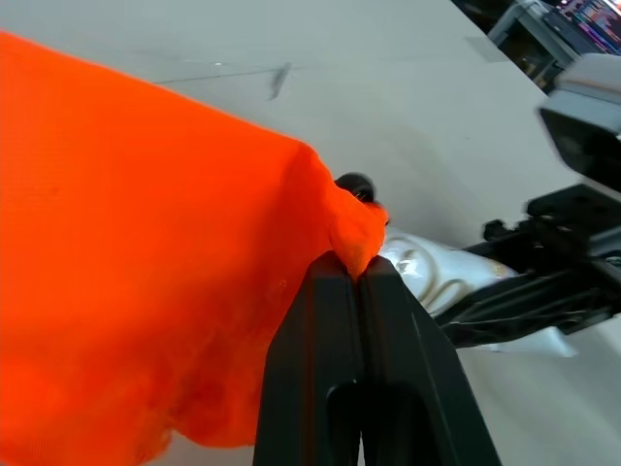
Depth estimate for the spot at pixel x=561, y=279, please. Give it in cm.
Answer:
about 15.3 cm
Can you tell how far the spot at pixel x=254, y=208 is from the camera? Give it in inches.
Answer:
about 4.5 in
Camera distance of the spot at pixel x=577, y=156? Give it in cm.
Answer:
about 15.8 cm
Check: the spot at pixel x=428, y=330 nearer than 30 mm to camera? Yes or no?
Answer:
no
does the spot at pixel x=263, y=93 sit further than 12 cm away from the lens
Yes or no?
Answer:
yes
